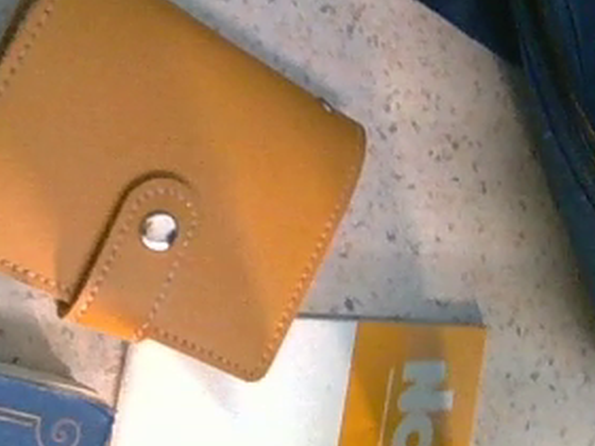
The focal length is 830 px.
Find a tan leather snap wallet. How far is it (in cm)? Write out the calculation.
Location: (139, 156)
Edges: (67, 320), (229, 41)
Span in the image = √((229 - 67)² + (320 - 41)²) = 323 px
True span ≈ 7.9 cm
Distance from the camera = focal length · true span / span in the image = 830 · 7.9 / 323 = 20.3 cm
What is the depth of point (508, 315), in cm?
29.9
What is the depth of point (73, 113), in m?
0.192
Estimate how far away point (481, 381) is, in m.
0.292
